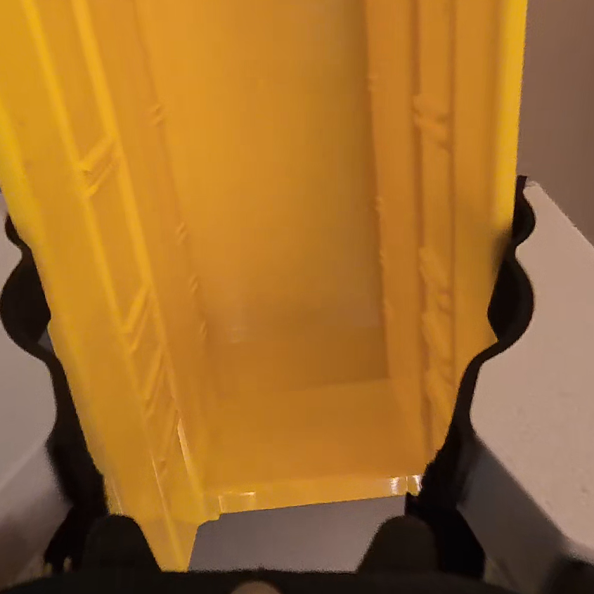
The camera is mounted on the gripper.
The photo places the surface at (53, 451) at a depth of 0.072 meters.
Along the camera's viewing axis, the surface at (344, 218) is 0.221 meters out.
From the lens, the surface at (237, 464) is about 0.232 meters away.
